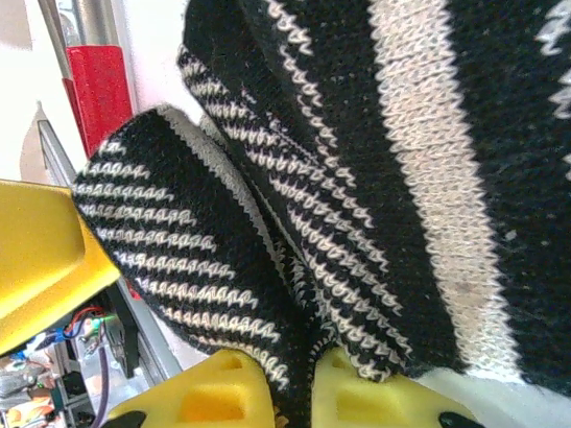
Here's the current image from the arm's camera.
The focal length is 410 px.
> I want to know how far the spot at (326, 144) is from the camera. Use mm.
about 78mm
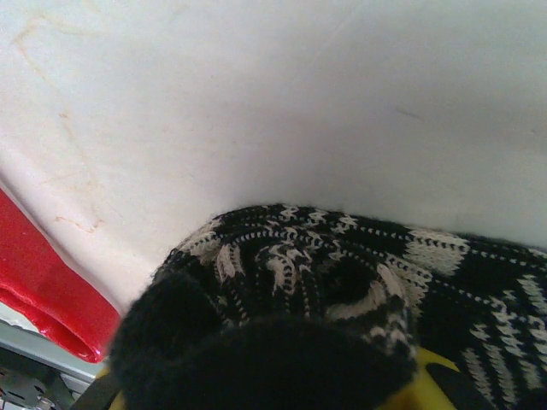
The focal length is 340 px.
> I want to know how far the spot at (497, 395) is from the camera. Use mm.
about 79mm
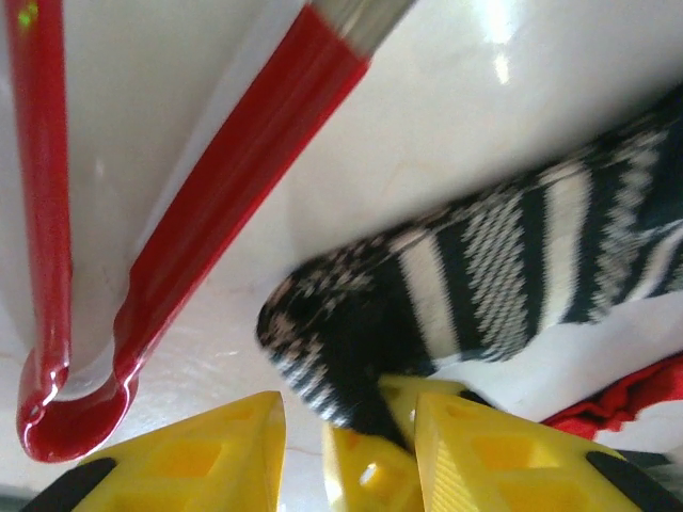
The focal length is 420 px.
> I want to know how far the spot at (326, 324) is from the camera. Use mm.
about 110mm
